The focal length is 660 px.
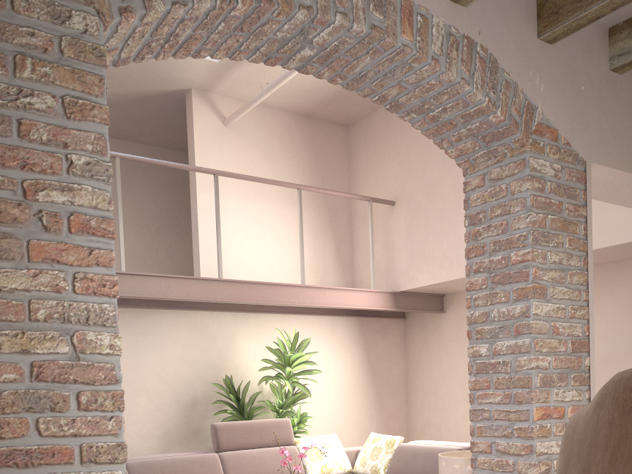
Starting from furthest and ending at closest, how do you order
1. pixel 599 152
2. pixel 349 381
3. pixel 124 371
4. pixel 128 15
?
pixel 349 381, pixel 124 371, pixel 599 152, pixel 128 15

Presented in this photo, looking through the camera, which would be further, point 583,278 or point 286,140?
point 286,140

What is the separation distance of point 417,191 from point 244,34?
4803 mm

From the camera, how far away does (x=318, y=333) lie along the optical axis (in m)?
7.46

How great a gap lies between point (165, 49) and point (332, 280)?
5474mm

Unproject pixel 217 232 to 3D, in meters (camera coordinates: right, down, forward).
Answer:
(-0.88, -0.02, 6.27)

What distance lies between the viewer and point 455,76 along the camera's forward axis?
284 centimetres

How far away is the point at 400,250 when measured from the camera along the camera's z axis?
7.32 metres

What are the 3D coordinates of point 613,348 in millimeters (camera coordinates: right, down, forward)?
(2642, 943, 5720)

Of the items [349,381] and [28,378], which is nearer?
[28,378]

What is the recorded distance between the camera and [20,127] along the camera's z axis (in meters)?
1.89

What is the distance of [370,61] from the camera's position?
2813 mm

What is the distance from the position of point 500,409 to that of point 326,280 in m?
4.92

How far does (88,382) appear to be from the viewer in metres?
1.82

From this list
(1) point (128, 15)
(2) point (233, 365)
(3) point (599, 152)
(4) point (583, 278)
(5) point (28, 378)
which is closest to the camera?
(5) point (28, 378)

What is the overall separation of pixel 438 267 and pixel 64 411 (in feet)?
17.6

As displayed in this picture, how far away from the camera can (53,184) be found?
1900mm

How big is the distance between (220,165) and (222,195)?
303mm

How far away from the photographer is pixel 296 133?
7970 millimetres

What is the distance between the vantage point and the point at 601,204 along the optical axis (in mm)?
5307

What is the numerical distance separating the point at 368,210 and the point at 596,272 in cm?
244

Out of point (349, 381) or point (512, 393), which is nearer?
point (512, 393)

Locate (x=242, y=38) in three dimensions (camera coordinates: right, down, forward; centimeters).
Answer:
(-25, -66, 259)
